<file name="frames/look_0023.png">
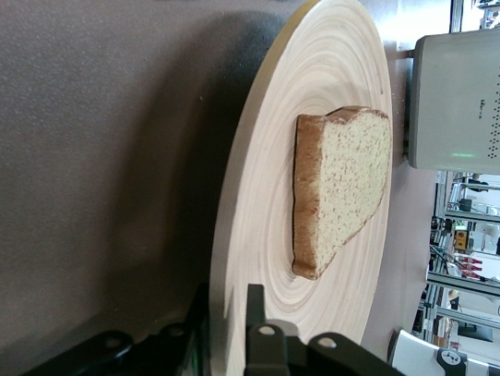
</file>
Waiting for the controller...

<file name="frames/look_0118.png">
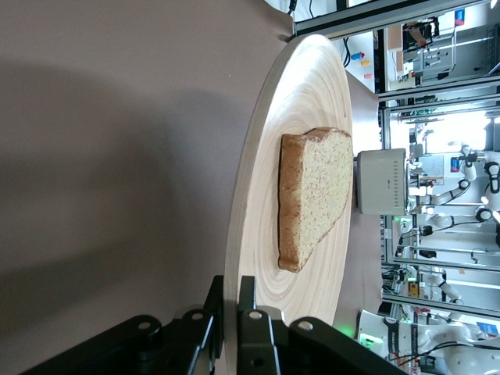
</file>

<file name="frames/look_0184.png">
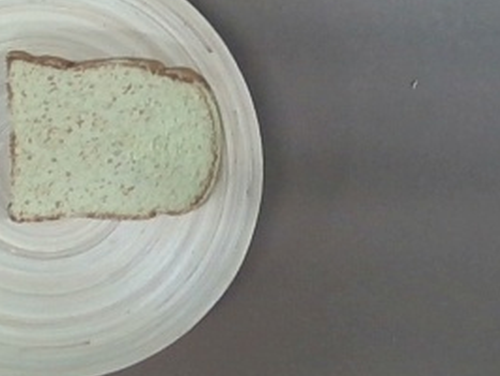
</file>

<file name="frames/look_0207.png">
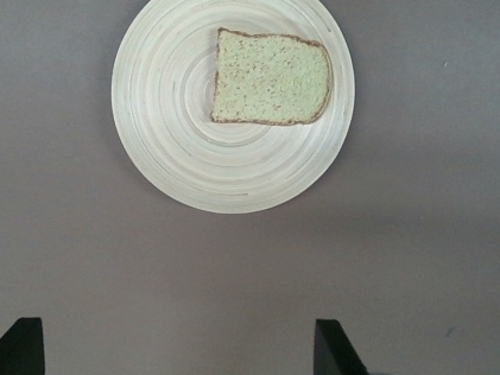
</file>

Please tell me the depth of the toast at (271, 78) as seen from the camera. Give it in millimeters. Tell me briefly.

571 millimetres from the camera.

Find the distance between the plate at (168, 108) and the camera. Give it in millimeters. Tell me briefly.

Maybe 590 millimetres.

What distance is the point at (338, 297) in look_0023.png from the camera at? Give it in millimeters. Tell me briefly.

It's about 331 millimetres away.

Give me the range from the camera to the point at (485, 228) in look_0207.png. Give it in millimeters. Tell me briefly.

It's roughly 665 millimetres from the lens.

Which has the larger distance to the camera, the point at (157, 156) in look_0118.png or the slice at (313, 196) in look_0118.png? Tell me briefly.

Looks like the point at (157, 156) in look_0118.png.

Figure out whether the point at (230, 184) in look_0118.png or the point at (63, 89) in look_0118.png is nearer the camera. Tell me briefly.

Pretty sure it's the point at (63, 89) in look_0118.png.

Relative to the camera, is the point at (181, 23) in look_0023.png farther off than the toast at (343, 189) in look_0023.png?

No.

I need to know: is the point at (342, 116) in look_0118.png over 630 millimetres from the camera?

No.

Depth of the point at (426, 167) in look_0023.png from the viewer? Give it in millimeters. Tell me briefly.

Its depth is about 679 millimetres.

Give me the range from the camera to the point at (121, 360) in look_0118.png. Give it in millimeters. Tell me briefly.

Roughly 99 millimetres from the viewpoint.

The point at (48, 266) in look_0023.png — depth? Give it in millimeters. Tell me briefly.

Its depth is about 123 millimetres.

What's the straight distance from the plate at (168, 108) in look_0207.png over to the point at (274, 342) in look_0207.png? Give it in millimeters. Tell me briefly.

Around 370 millimetres, point to point.

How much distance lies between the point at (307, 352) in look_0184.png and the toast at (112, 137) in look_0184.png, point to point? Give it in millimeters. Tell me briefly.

~241 millimetres

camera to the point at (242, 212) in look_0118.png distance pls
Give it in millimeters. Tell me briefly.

Roughly 137 millimetres.

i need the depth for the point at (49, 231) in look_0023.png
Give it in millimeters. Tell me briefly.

The depth is 122 millimetres.

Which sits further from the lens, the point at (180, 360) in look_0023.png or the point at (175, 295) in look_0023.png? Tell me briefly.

The point at (175, 295) in look_0023.png sits farther back.

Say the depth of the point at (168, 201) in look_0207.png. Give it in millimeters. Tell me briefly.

Roughly 634 millimetres from the viewpoint.

